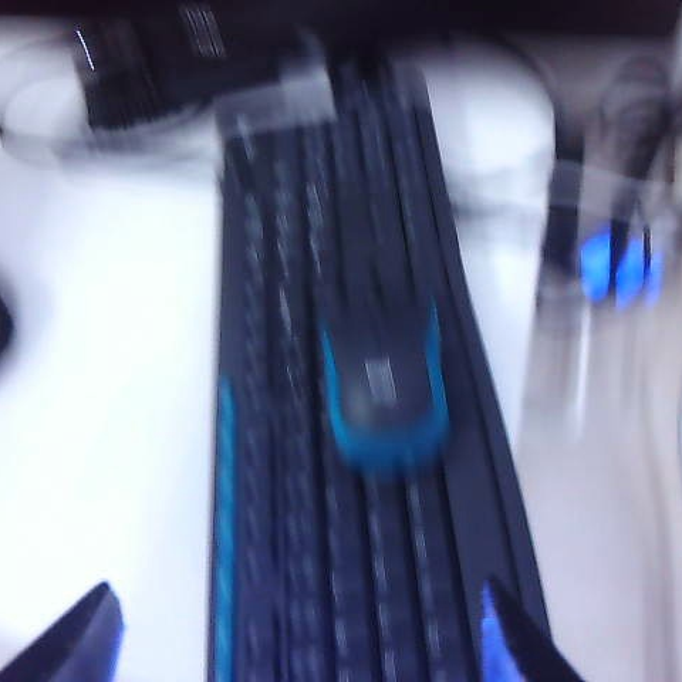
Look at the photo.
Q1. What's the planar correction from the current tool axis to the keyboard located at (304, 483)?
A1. 24 mm left, 140 mm down.

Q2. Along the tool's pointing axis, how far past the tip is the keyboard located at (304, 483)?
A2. 166 mm.

